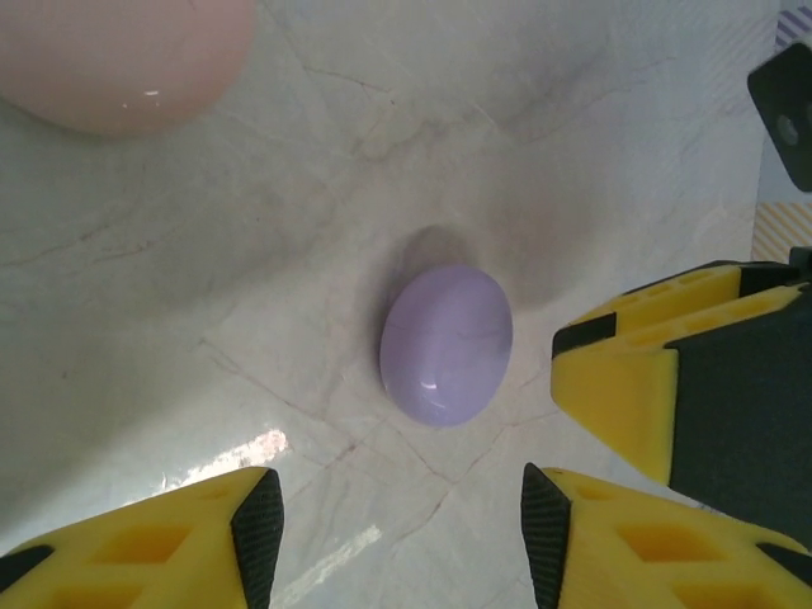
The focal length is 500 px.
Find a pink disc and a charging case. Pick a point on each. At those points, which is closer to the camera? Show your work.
Pink disc: at (121, 57), depth: about 7.5 cm
Charging case: at (447, 343), depth: about 13.9 cm
Comparison: 7.5 < 13.9
Answer: pink disc
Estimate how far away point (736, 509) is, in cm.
11.6
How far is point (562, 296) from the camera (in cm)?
22.2
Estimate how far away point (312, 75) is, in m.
0.118
